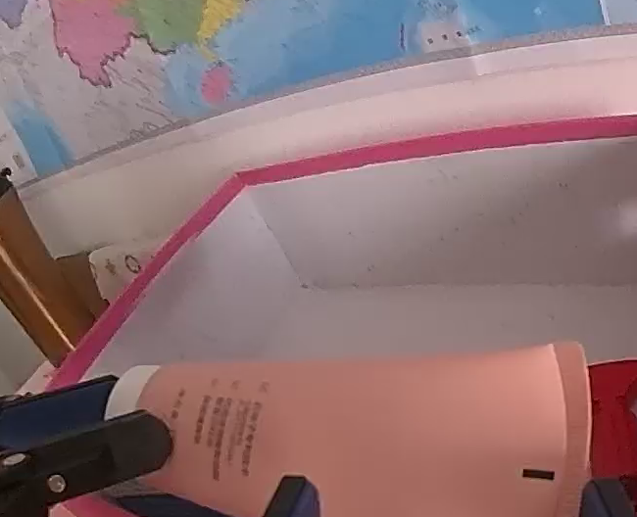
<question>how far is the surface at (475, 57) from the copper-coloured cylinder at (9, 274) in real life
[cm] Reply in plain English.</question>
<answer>I get 45.5 cm.</answer>
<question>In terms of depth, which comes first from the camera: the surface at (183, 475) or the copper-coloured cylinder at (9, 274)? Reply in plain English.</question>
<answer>Closer: the surface at (183, 475)</answer>
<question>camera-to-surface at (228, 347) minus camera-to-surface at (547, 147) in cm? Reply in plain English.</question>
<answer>It's 11.6 cm deeper.</answer>
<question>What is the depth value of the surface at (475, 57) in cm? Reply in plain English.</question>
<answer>31.5 cm or so.</answer>
